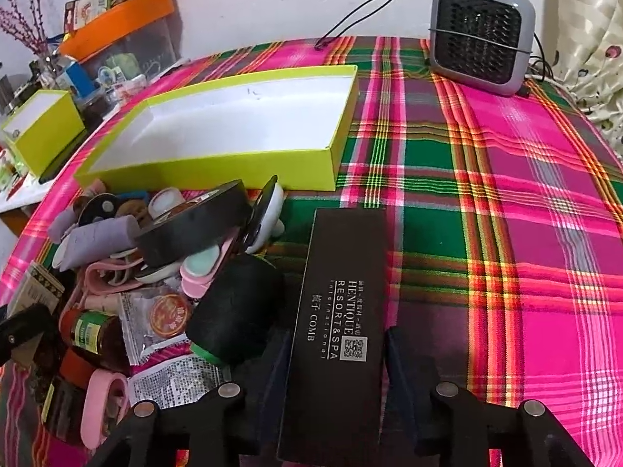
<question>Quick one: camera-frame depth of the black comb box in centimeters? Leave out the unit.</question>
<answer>11.4</answer>
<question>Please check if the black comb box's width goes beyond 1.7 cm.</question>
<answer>Yes</answer>
